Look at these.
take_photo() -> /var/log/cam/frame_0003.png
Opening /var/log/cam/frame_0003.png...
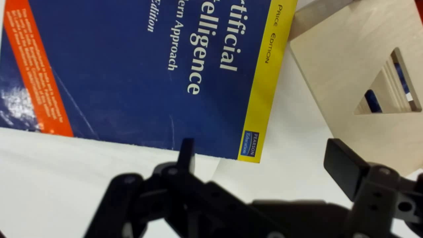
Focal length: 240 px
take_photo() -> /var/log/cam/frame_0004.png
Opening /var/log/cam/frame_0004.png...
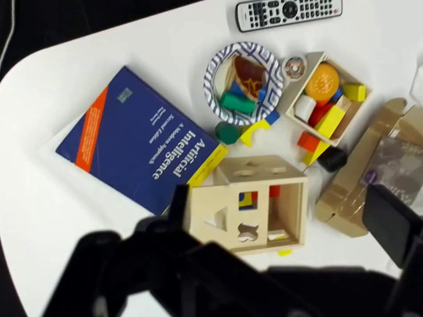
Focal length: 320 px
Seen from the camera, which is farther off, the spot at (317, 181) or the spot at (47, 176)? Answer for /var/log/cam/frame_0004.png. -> I think the spot at (317, 181).
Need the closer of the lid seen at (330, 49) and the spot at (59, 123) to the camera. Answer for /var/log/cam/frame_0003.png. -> the lid seen at (330, 49)
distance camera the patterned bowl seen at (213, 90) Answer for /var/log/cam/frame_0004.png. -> It's about 60.1 cm away.
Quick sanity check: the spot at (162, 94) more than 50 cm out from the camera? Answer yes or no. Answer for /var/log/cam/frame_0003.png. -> no
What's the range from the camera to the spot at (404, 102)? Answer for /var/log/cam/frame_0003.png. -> 16.2 cm from the camera.
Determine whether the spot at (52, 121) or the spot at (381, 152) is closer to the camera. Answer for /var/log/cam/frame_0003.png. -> The spot at (381, 152) is closer to the camera.
